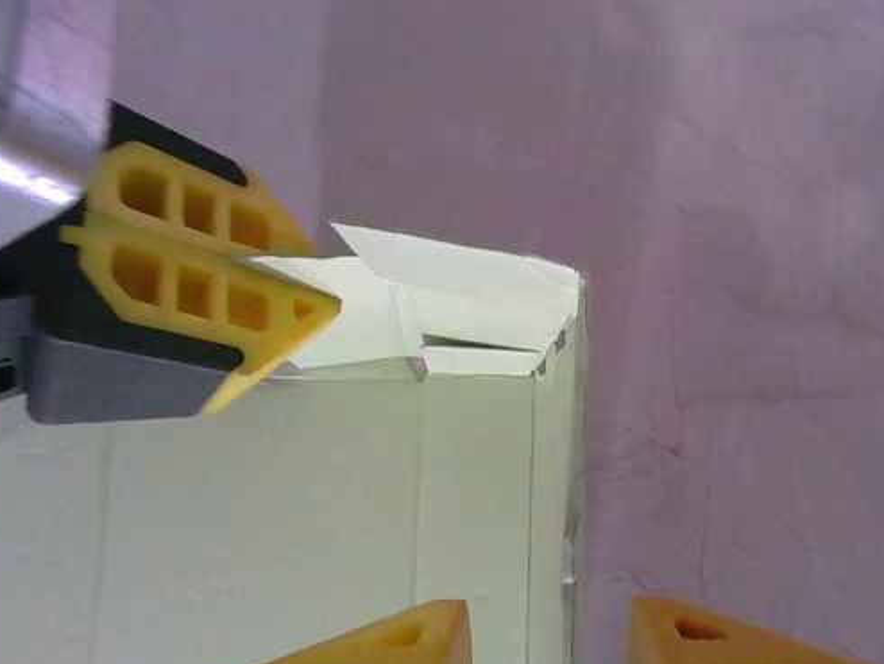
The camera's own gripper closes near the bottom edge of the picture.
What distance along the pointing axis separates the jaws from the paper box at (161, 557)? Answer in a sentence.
The approach depth from the fingertips to the paper box at (161, 557) is about 11.4 centimeters.
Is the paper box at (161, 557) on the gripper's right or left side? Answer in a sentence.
The paper box at (161, 557) is positioned to the gripper's left.
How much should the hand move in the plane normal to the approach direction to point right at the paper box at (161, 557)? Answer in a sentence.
Aligning the claw with the paper box at (161, 557) in gripper coordinates takes 12.8 centimeters left and 8.6 centimeters down.
